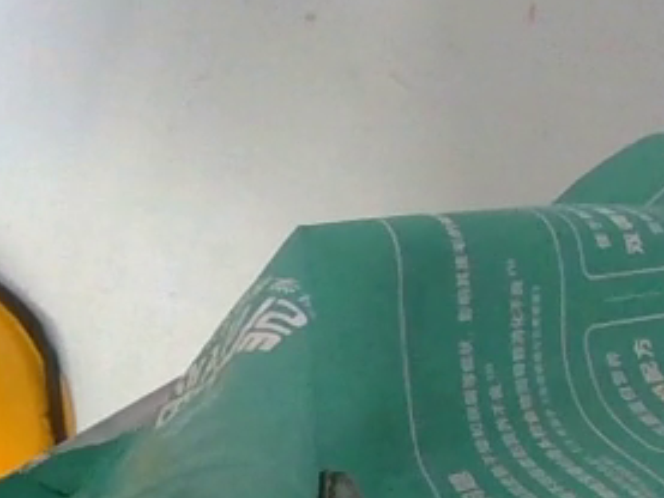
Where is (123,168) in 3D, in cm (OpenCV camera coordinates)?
(-10.1, -3.8, 50.7)

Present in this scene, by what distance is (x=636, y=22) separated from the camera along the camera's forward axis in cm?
48.0

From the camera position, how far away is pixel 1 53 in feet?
1.785

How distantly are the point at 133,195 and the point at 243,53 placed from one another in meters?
0.087

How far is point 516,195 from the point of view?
46.3 centimetres

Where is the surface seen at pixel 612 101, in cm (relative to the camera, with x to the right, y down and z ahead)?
(12.4, -6.4, 47.0)

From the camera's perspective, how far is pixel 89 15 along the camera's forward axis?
1.775 feet

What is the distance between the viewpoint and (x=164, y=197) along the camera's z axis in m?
0.497

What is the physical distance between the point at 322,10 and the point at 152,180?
0.381 feet

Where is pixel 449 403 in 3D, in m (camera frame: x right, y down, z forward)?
(0.018, 0.024, 0.159)

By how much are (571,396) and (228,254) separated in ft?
1.050

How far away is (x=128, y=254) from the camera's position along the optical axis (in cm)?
49.1

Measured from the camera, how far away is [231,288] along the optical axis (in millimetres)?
475

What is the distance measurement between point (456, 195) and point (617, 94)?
0.274 ft

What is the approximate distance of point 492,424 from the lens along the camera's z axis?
0.162 meters

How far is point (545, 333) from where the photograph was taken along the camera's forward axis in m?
0.176
